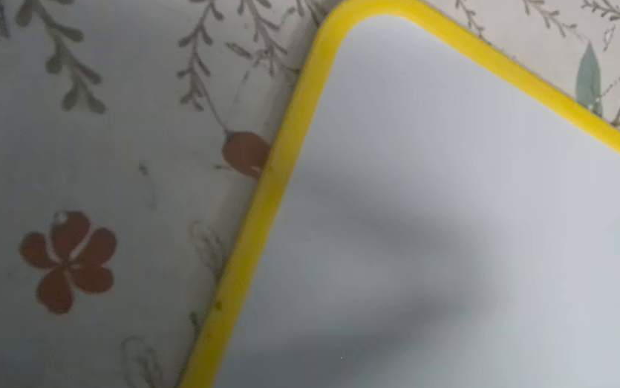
> What's the straight distance from point (409, 360) over to point (581, 63)?
(a) 0.097 metres (b) 0.066 metres
(a)
> Point (581, 63) closer than point (248, 149)?
(a) No (b) Yes
(a)
> Tell me the distance from the viewpoint to point (255, 195).
(a) 0.055 metres (b) 0.027 metres (c) 0.013 metres (d) 0.113 metres
(d)
> point (495, 99) further from lens than point (136, 149)
(a) No (b) Yes
(b)
> Give the depth of point (223, 132) relative to the camera.
(a) 0.112 metres (b) 0.221 metres
(a)
> Estimate depth: point (409, 360).
(a) 0.552 metres (b) 0.122 metres (c) 0.260 metres
(b)
